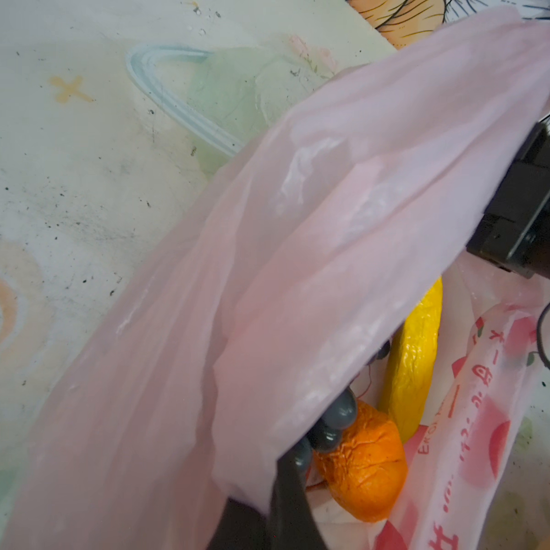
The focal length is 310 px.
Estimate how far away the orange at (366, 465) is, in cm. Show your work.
True span ≈ 4.6 cm
Edge pixels: (336, 502), (397, 429)
Span in the image = sqrt((397 - 336)^2 + (502 - 429)^2) = 95 px
Distance = focal length * true span / span in the image = 310 * 4.6 / 95 = 15.0 cm
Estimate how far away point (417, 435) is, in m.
0.182
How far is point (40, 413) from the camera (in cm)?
13.9
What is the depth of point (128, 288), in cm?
17.1
